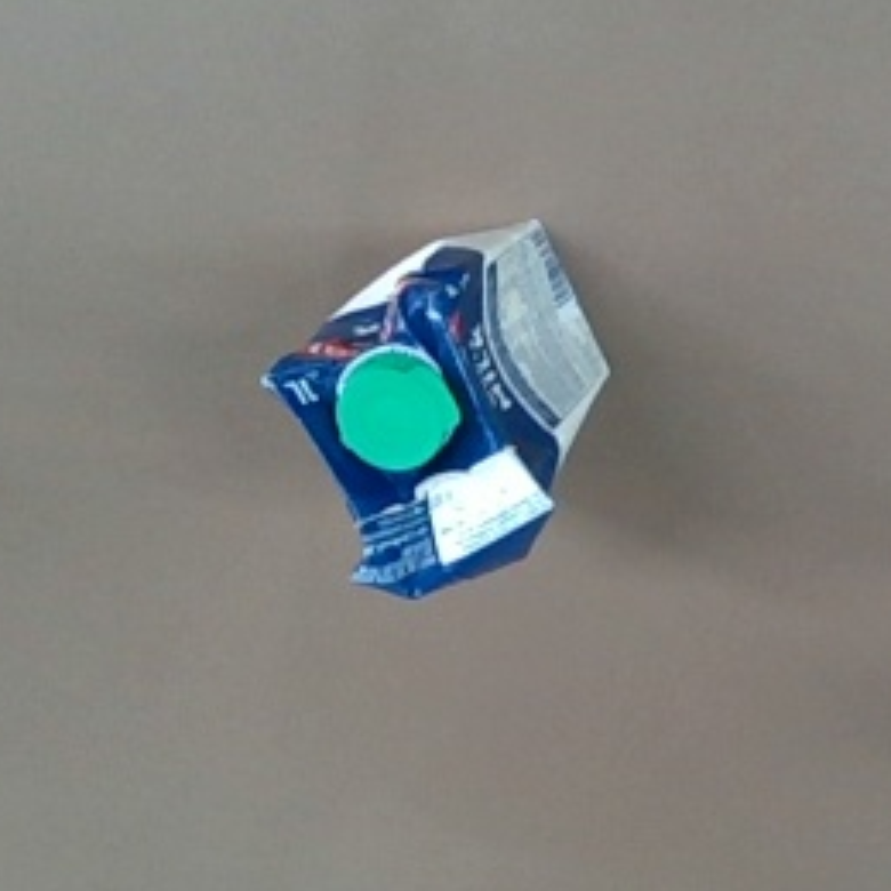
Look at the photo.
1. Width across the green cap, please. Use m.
0.033
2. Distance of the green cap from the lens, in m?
0.361
